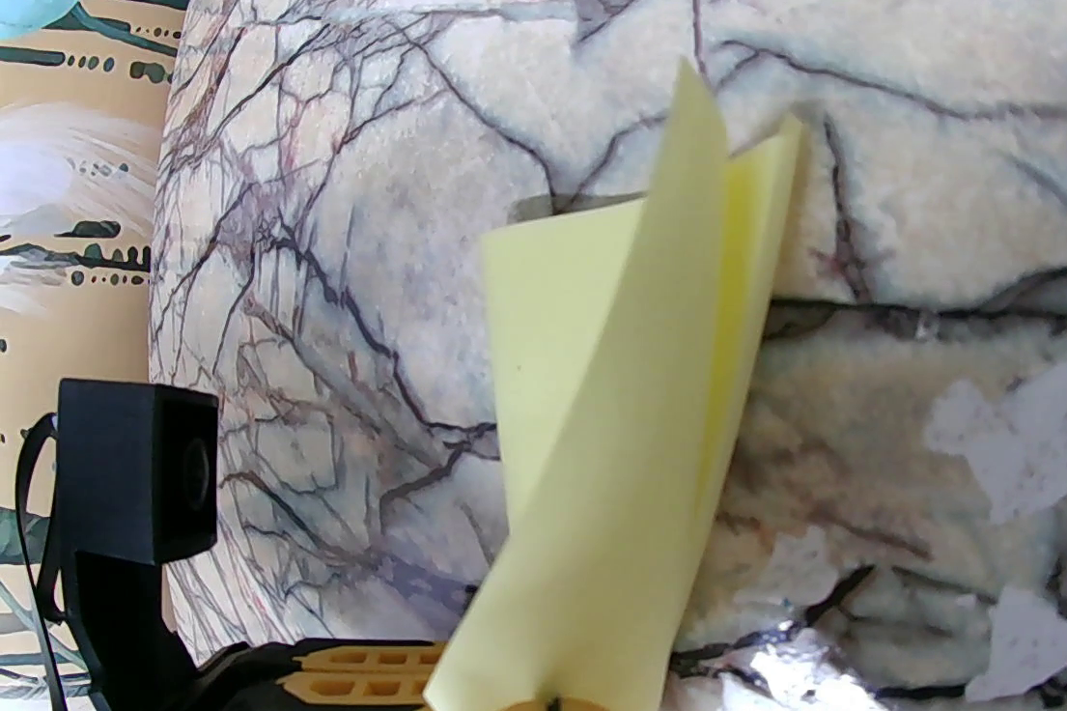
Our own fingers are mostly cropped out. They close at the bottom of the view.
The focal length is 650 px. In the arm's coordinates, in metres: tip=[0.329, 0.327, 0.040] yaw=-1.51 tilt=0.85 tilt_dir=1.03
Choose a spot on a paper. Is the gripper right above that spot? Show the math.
Paper: at (641, 461)
Where the gripper would land: (603, 662)
Gap right in the picture ~ 0.002 m
Gap up in the picture ~ 0.032 m
Picture right, in the arm's axes = (cos(yaw), sin(yaw)) = (cos(-1.51), sin(-1.51)) = (0.061, -0.998)
Picture up, in the arm's axes = (-sin(yaw), cos(yaw)) = (0.998, 0.061)
Move = gap right * picture right + gap up * picture up = 0.002 * (0.061, -0.998) + 0.032 * (0.998, 0.061) = (0.032, 0.000) m
New position = tip + move = (0.329, 0.327) + (0.032, 0.000) = (0.361, 0.327) m
Length of the move = sqrt(0.032**2 + 0.000**2) = 0.032 m
Lined up (within 0.02 m)? 0.032 >= 0.02, so no
